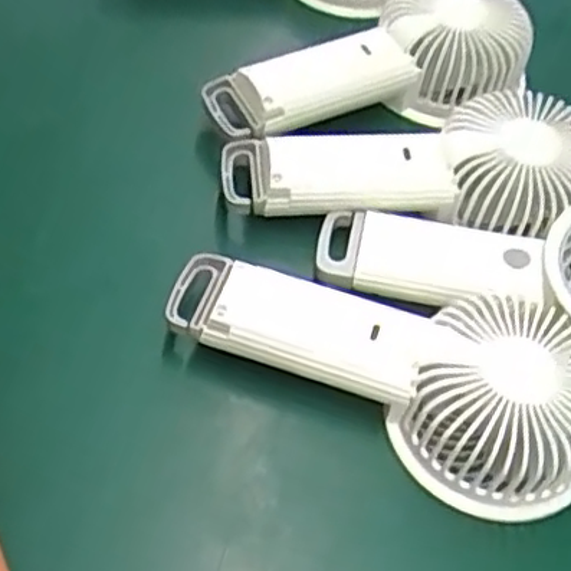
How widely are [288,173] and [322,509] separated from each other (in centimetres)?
15.3

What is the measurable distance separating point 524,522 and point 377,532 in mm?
60

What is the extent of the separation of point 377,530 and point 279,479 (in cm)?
4.2

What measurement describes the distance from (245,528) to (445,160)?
7.53 inches

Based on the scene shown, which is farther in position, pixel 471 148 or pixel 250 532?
pixel 471 148

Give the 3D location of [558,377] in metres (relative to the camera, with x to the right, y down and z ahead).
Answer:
(0.104, 0.035, 0.314)

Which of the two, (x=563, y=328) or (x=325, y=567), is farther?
(x=563, y=328)

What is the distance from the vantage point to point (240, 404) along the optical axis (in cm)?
34.4

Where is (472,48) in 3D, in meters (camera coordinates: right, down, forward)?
(0.091, -0.116, 0.409)

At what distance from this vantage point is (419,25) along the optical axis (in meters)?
0.44

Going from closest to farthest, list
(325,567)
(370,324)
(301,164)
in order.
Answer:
(325,567)
(370,324)
(301,164)

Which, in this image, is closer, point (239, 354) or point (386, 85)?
point (239, 354)

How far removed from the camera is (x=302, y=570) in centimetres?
29.7

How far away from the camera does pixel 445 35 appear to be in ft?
1.41

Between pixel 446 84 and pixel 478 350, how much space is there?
186 mm

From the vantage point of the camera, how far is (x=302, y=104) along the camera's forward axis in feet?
1.47

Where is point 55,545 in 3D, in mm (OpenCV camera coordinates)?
(-86, 97, 300)

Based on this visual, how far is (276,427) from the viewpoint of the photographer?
0.34 metres

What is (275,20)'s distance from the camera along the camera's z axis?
500 mm

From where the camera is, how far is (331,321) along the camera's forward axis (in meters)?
0.33

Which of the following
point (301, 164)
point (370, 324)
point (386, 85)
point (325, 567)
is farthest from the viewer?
point (386, 85)

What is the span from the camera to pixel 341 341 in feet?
1.06

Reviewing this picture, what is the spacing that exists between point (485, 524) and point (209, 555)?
109 millimetres
